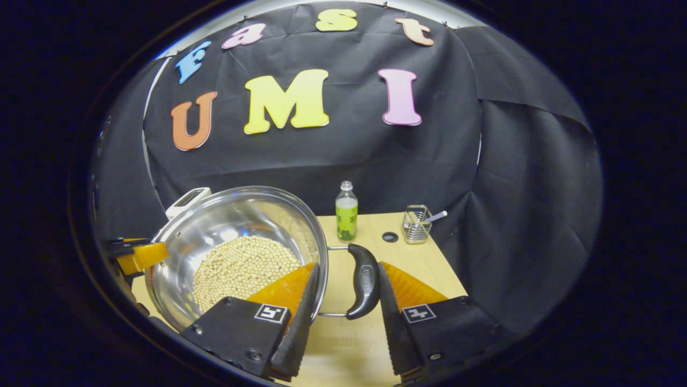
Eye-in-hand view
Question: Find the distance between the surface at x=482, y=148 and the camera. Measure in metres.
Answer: Somewhere near 0.598 metres.

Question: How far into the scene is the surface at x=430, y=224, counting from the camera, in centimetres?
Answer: Roughly 46.9 centimetres from the viewpoint.

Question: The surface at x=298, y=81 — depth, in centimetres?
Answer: 51.1 centimetres from the camera.

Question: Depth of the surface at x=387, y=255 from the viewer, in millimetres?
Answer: About 455 millimetres from the camera.

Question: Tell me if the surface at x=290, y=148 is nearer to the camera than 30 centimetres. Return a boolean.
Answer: False

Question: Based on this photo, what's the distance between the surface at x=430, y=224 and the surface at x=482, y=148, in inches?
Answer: It's about 22.1 inches.

